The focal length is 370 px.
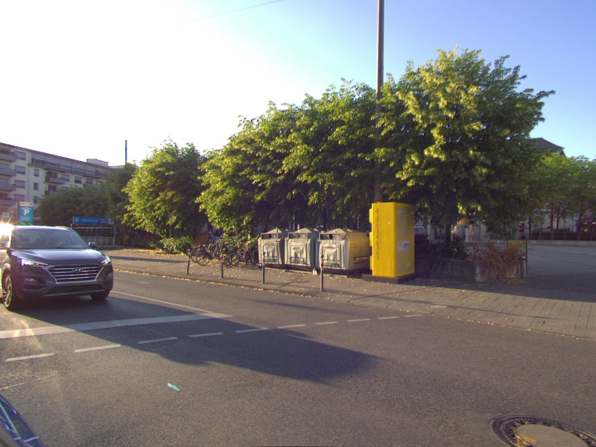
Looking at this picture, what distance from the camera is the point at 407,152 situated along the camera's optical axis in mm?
12380

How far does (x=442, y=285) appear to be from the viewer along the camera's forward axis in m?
11.3

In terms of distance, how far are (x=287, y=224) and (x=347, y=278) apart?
213 inches

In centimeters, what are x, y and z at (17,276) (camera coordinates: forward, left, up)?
(719, 545, -101)

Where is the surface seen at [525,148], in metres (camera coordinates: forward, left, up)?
(12.34, -7.52, 2.41)

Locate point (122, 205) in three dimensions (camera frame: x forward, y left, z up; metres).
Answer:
(33.39, 15.86, 1.56)

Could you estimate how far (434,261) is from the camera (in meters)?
12.2

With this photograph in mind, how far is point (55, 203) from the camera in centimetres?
4971

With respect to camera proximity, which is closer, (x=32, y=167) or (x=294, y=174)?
(x=294, y=174)

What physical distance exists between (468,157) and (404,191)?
7.39ft

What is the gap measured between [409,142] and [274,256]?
6494mm

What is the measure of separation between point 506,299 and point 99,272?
9.74m

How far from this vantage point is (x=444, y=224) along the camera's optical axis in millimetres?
11145

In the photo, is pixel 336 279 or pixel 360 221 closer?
pixel 336 279

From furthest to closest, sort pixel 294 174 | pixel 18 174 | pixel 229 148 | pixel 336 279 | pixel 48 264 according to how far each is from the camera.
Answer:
pixel 18 174 → pixel 229 148 → pixel 294 174 → pixel 336 279 → pixel 48 264

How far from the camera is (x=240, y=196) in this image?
17.8 meters

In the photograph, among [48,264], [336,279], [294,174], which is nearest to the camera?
[48,264]

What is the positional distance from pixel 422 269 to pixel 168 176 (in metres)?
18.4

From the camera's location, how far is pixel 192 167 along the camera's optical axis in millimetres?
25865

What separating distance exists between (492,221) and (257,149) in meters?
10.2

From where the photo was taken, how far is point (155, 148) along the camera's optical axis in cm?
2867

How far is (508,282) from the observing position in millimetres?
12156

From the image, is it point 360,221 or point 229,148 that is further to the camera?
point 229,148
